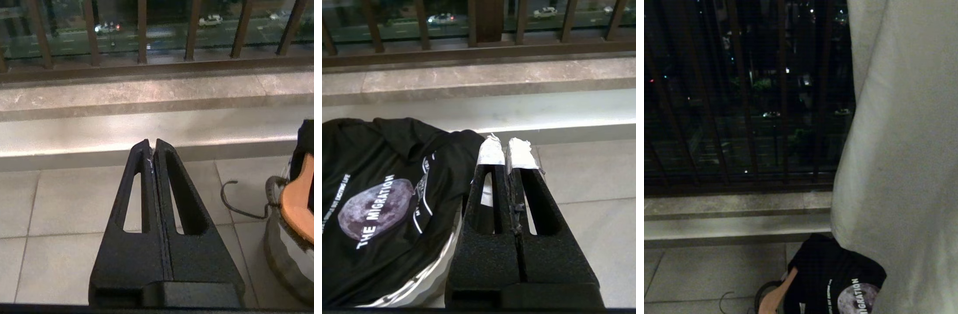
Point (x=236, y=124) closer than point (x=302, y=261)? -> No
How much distance separates the camera from the laundry basket @ (x=287, y=262)? -> From where the picture was taken, the laundry basket @ (x=287, y=262) is about 0.588 meters away.
is point (x=5, y=43) closer than 0.31 meters to the camera -> No
Find the distance between point (x=197, y=111) and the camera. -> The distance from the camera to point (x=197, y=111) comes out to 0.816 meters.
How long would a straight line from the laundry basket @ (x=287, y=262) to point (x=302, y=261) be? -> The vector from the laundry basket @ (x=287, y=262) to point (x=302, y=261) has a length of 0.074 meters.
Point (x=244, y=43) is how far from the camera? -> In camera coordinates, point (x=244, y=43) has a depth of 0.783 meters.
